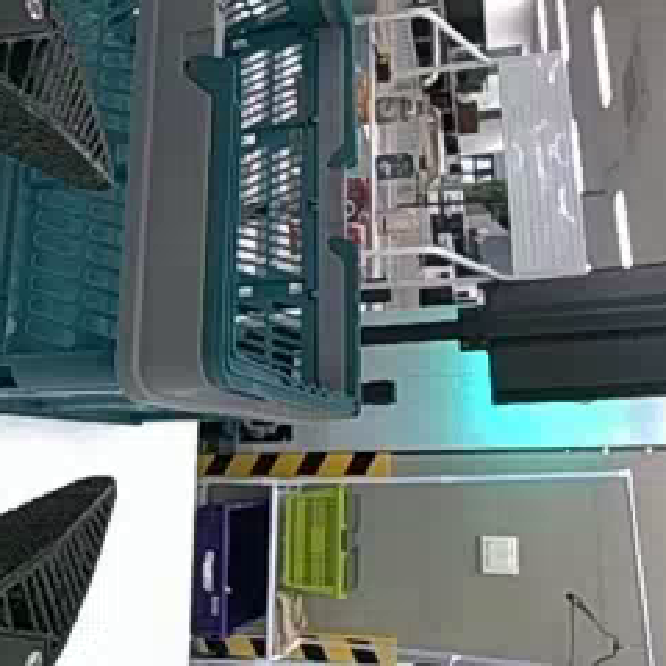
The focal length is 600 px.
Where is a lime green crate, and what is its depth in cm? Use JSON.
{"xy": [309, 542], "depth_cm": 194.1}
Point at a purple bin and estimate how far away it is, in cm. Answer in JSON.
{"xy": [237, 564], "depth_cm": 194.9}
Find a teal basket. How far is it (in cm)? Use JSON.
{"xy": [176, 237], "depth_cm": 30.6}
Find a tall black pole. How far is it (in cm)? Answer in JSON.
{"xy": [639, 314], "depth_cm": 141.4}
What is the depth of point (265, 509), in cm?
220.5
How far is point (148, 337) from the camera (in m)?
0.297
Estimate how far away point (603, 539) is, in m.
2.009
